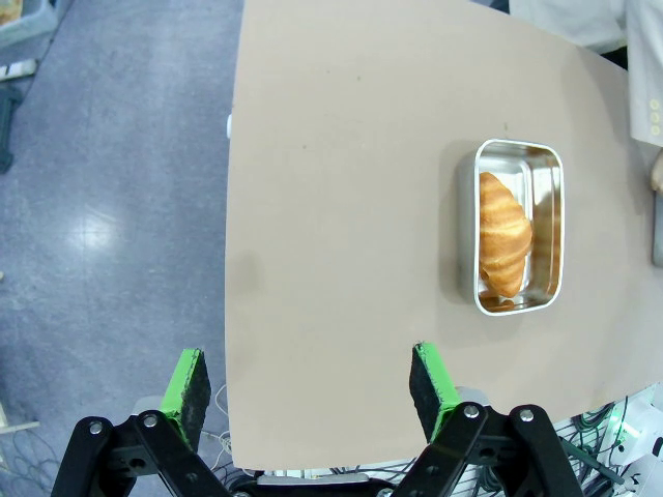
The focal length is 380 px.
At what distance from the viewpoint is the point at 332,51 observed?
36.4 centimetres

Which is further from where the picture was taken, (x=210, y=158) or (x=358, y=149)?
(x=210, y=158)

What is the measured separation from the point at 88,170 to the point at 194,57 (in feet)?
1.83

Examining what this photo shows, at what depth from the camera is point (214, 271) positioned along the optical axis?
1268mm

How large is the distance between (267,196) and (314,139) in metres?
0.08

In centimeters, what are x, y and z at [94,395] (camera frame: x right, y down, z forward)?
(-92.5, 55.9, 125.3)

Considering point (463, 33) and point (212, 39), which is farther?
point (212, 39)

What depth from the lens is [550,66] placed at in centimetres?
40.7

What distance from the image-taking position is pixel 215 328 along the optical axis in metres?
1.29

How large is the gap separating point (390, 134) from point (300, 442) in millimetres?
369

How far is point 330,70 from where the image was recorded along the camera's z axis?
366mm

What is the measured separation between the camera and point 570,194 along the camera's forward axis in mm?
433

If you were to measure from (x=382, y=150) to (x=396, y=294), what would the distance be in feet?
0.52

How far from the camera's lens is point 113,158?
1.17m

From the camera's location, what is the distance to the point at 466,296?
1.392ft

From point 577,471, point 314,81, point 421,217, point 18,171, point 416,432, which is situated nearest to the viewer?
point 314,81

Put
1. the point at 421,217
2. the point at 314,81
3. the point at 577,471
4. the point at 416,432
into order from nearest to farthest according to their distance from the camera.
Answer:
the point at 314,81
the point at 421,217
the point at 416,432
the point at 577,471

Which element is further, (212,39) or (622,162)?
(212,39)

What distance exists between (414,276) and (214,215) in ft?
3.20

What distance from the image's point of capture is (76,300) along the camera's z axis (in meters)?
1.20

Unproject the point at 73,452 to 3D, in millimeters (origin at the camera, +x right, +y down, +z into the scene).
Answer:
(-66, 52, 73)

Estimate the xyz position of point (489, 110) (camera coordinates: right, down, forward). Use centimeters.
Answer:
(19.9, -17.6, 40.0)

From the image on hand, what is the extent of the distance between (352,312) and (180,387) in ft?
1.00
